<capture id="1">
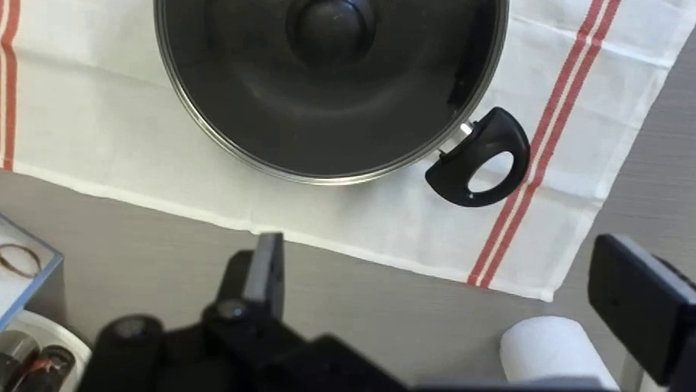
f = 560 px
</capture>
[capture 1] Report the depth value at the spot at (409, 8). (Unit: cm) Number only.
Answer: 41.8
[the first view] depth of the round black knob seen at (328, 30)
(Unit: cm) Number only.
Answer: 33.7
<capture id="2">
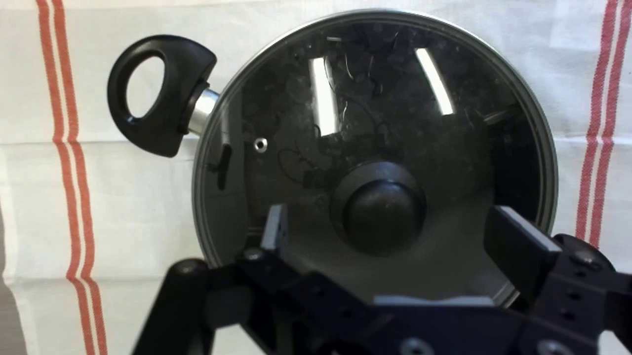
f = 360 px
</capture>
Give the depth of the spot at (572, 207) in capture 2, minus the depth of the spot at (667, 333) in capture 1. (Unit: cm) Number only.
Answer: 21.6
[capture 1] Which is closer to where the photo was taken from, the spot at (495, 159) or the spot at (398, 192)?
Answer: spot at (495, 159)
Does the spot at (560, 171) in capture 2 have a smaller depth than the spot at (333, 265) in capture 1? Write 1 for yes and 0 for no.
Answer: 1
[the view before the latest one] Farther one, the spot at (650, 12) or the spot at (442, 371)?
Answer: spot at (442, 371)
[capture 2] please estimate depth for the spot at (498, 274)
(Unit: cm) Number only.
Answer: 25.8
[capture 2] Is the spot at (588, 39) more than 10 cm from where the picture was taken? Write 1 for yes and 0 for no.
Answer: 1
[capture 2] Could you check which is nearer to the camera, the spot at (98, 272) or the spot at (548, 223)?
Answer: spot at (548, 223)
